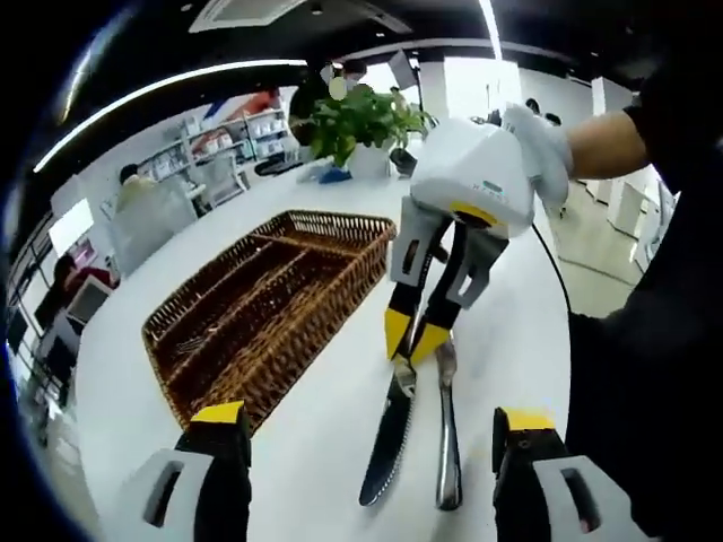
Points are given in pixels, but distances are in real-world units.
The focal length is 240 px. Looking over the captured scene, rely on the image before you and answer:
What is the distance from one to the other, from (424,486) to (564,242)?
7.273ft

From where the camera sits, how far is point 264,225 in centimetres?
40.2

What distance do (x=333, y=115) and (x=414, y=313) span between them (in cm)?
64.2

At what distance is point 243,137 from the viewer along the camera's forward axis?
309.8 cm

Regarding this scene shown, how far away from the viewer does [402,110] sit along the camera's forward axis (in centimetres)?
55.0

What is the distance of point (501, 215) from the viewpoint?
0.315 feet

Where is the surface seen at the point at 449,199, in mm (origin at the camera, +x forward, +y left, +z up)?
(103, -36, 44)

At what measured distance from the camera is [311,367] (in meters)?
0.225

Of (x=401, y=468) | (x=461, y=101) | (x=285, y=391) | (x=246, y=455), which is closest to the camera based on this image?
(x=246, y=455)

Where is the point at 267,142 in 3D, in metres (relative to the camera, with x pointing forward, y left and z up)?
(3.638, 2.094, 2.931)

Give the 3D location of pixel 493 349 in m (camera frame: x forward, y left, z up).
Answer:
(0.213, -0.119, -0.057)

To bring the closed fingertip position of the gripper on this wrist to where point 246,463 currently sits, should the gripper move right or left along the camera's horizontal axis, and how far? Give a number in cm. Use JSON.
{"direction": "left", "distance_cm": 4.8}

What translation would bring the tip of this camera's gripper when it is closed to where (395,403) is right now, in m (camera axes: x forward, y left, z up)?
(0.056, -0.020, -0.041)

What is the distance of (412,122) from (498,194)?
71.4 centimetres

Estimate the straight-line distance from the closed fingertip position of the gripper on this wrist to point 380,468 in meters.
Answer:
0.080

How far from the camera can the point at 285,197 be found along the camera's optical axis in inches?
27.95

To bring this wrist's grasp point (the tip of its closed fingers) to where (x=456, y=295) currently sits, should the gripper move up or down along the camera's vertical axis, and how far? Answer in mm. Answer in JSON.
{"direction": "up", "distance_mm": 48}

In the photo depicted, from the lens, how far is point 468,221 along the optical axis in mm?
118

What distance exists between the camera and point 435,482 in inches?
5.29

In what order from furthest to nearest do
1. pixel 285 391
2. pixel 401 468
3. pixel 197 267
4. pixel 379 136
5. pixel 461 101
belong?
pixel 461 101 → pixel 379 136 → pixel 197 267 → pixel 285 391 → pixel 401 468

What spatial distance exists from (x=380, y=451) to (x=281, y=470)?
86 millimetres

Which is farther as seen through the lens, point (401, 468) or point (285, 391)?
point (285, 391)

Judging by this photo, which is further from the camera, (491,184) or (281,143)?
(281,143)

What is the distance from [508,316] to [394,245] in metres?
0.168

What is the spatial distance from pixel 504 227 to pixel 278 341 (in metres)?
0.182

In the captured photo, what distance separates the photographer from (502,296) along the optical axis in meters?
0.265

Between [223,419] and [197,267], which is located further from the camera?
[197,267]
